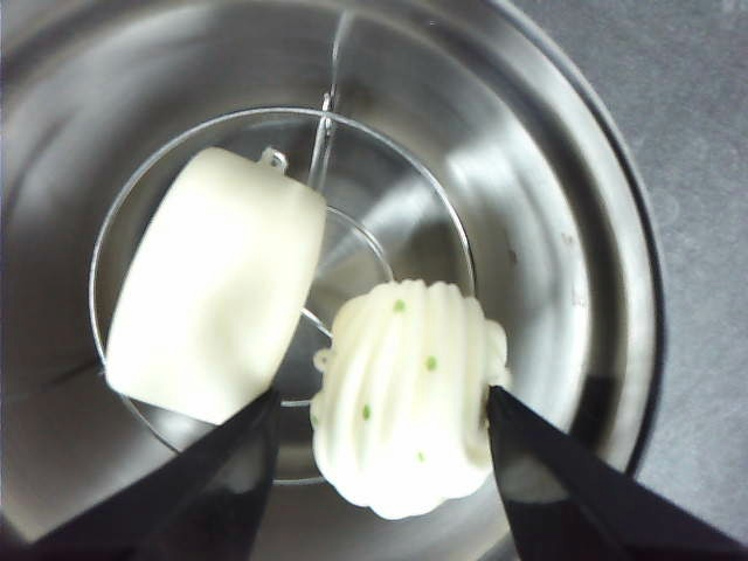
How should the jaws travel relative to themselves to get to the smooth cream-white bun at 216,286?
[A] 3.6 cm left / 3.0 cm up / 0.1 cm back
[B] 3.6 cm left / 3.0 cm down / 0.1 cm back
[C] 3.6 cm right / 3.0 cm up / 0.1 cm back
[D] 3.6 cm right / 3.0 cm down / 0.1 cm back
A
